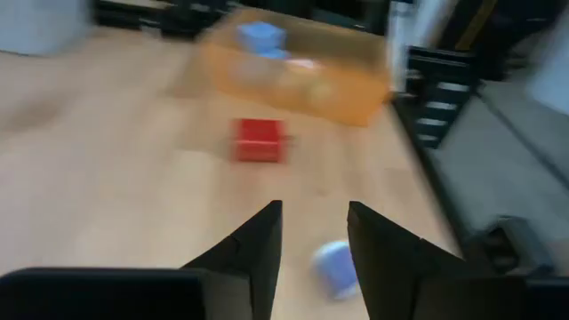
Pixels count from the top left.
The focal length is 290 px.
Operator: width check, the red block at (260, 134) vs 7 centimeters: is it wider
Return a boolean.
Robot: false
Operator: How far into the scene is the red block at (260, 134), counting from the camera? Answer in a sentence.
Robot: In camera coordinates, the red block at (260, 134) has a depth of 31.0 centimeters.
